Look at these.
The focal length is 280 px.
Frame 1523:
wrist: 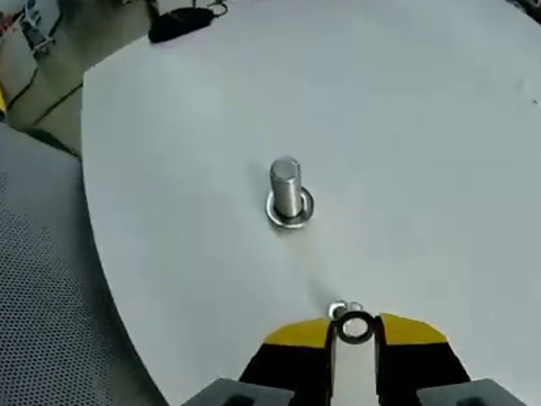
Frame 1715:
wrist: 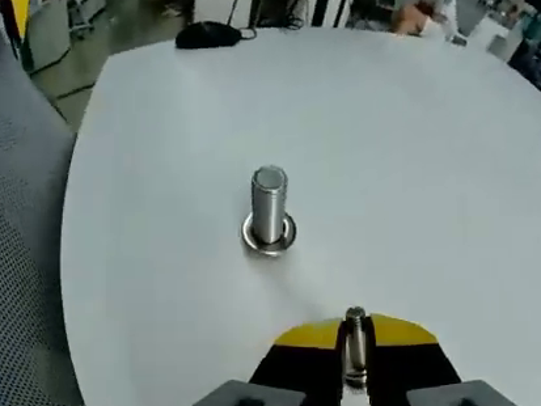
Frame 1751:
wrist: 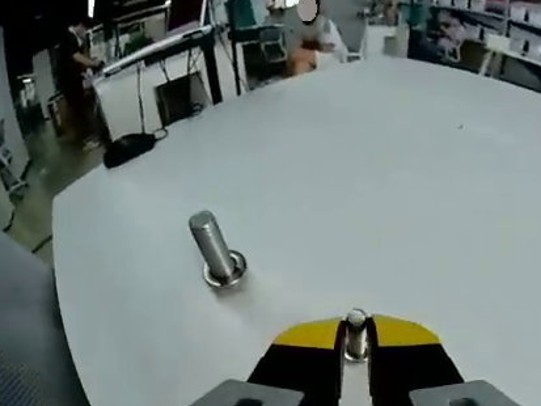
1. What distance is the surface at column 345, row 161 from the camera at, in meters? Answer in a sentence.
From the viewpoint of this photo, the surface at column 345, row 161 is 0.332 m away.
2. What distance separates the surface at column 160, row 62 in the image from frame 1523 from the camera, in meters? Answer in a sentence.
The surface at column 160, row 62 in the image from frame 1523 appears at a camera distance of 0.345 m.
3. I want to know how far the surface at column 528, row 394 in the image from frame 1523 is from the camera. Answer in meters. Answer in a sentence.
The distance from the camera to the surface at column 528, row 394 in the image from frame 1523 comes out to 0.119 m.
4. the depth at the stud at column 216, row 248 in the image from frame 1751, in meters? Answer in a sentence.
Looking through the camera, the stud at column 216, row 248 in the image from frame 1751 is about 0.188 m away.
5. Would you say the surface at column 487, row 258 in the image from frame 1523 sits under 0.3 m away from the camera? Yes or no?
Yes.
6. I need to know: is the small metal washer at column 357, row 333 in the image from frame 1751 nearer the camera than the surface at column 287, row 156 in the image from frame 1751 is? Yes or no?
Yes.
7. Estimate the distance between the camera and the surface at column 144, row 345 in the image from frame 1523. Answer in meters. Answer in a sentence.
The distance between the lens and the surface at column 144, row 345 in the image from frame 1523 is 0.189 m.
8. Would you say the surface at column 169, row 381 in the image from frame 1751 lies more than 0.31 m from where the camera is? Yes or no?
No.
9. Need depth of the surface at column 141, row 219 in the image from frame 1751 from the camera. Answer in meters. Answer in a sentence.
The surface at column 141, row 219 in the image from frame 1751 has a depth from the camera of 0.311 m.
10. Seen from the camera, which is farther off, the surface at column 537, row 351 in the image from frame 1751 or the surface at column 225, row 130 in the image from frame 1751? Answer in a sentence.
Of the pair the surface at column 537, row 351 in the image from frame 1751 and the surface at column 225, row 130 in the image from frame 1751, the one farther out is the surface at column 225, row 130 in the image from frame 1751.
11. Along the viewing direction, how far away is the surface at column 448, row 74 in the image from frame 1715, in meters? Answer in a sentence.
Measured from the camera, the surface at column 448, row 74 in the image from frame 1715 is 0.431 m away.
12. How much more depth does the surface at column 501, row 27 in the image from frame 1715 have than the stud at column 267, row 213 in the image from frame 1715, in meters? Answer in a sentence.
The front-to-back separation from the stud at column 267, row 213 in the image from frame 1715 back to the surface at column 501, row 27 in the image from frame 1715 is 1.886 m.
